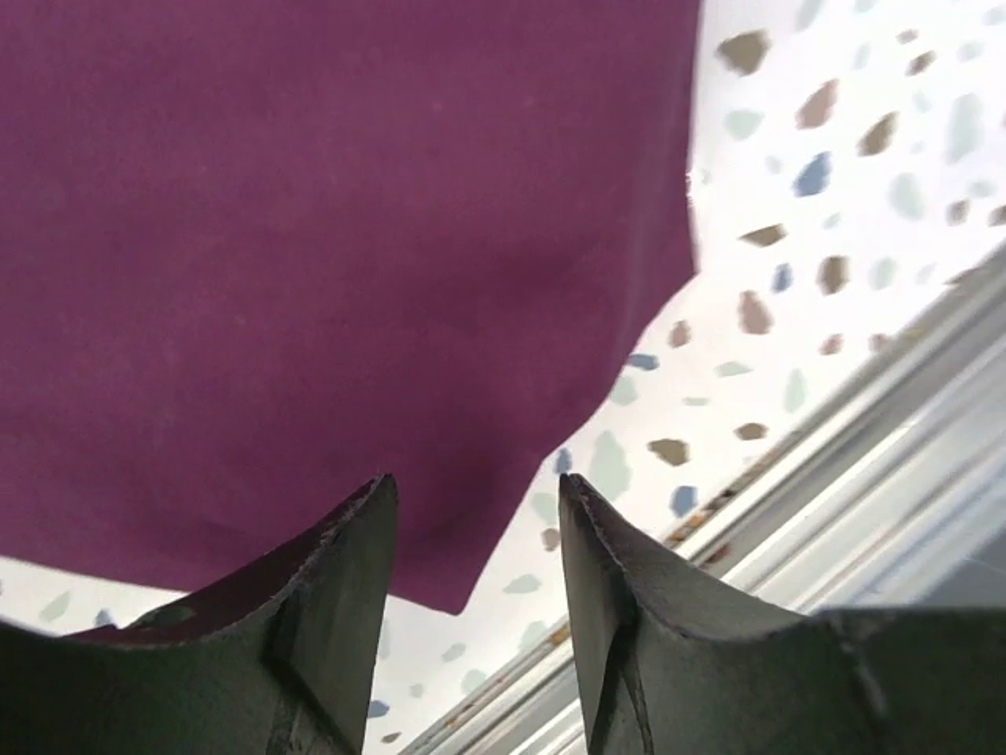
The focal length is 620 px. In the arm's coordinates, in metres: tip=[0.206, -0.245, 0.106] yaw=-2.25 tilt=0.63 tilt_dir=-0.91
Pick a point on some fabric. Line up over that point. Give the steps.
Fabric: pixel (326, 244)
Spot straight below the gripper: (464, 436)
Offset right in the picture ≈ -0.036 m
Offset up in the picture ≈ 0.056 m
Picture right, in the arm's axes = (cos(yaw), sin(yaw)) = (cos(-2.25), sin(-2.25)) = (-0.628, -0.778)
Picture up, in the arm's axes = (-sin(yaw), cos(yaw)) = (0.778, -0.628)
Move = offset right * picture right + offset up * picture up = -0.036 * (-0.628, -0.778) + 0.056 * (0.778, -0.628) = (0.066, -0.007) m
New position = tip + move = (0.206, -0.245) + (0.066, -0.007) = (0.272, -0.252) m
Length of the move = sqrt(0.066^2 + (-0.007)^2) = 0.066 m
Lined up before the move (within 0.02 m)? 0.066 >= 0.02, so no
